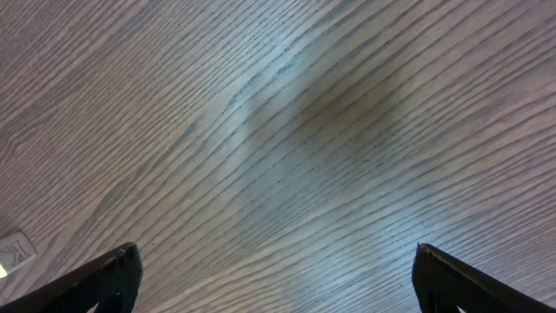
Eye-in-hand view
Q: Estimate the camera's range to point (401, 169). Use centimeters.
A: 21.7cm
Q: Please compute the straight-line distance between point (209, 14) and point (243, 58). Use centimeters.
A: 3.9cm
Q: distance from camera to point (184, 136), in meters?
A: 0.232m
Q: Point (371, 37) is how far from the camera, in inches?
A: 7.7in
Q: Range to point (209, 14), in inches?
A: 8.0in
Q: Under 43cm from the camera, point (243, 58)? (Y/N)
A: Y
